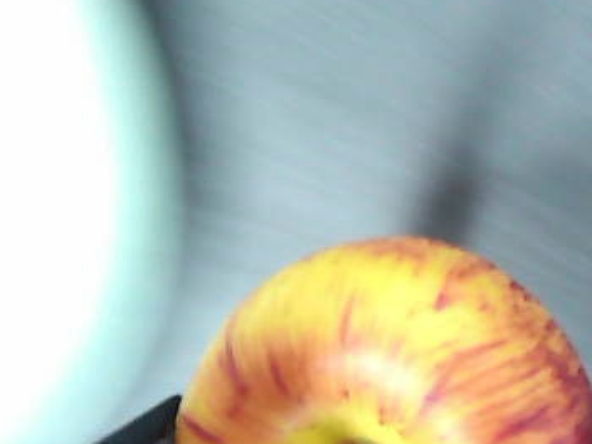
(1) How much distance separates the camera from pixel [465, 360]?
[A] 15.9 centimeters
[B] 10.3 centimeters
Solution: B
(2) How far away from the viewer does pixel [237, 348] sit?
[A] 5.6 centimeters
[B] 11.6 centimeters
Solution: B
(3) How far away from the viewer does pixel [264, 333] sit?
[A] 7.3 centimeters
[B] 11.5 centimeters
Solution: B
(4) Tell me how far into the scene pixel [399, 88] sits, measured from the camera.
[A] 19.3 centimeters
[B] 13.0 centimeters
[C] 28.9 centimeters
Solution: A
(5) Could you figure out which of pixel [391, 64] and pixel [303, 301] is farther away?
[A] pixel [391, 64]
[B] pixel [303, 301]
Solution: A
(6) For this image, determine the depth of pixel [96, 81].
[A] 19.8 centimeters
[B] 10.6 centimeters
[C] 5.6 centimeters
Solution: A
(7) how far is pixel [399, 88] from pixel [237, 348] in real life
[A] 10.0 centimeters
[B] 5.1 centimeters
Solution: A
